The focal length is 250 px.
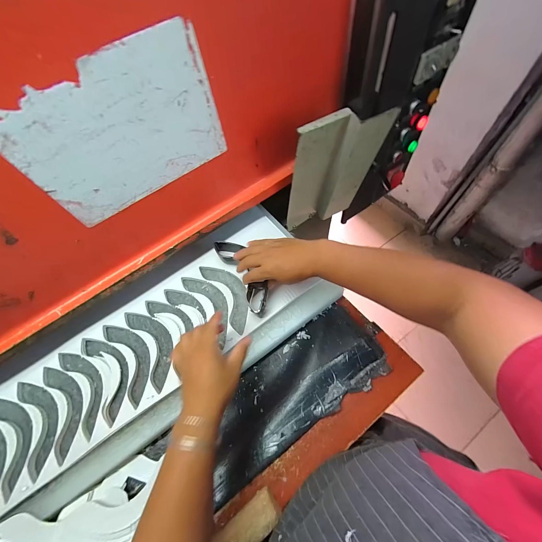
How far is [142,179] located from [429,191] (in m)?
1.612

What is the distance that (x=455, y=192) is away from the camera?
55.97 inches

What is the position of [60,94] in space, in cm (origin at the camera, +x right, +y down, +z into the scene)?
(-21.8, -18.4, 26.2)

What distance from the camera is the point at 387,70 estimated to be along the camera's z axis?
444mm

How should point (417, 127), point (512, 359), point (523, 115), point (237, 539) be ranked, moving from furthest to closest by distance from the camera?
point (523, 115), point (417, 127), point (237, 539), point (512, 359)

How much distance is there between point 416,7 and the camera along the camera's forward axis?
38.4 cm

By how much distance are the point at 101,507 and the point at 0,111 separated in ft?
1.698

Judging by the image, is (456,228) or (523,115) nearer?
(523,115)

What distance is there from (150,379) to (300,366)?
10.33 inches

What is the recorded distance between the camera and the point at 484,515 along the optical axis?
0.512 feet

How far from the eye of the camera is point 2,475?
387mm

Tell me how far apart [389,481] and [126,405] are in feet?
1.284

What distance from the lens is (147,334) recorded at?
486mm

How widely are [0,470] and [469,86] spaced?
174.6 cm

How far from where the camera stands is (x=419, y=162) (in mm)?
1429

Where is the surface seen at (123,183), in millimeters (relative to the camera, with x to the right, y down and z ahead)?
(-212, -126, 364)

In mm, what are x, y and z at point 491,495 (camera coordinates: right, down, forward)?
(141, 143, 161)

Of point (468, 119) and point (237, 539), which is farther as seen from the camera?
point (468, 119)

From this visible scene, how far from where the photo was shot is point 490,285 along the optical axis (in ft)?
0.885

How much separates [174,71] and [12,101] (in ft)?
0.552

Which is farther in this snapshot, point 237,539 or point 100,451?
point 100,451

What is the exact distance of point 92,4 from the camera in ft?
0.772

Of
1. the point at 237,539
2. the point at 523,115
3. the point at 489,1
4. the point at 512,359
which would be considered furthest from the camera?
the point at 523,115
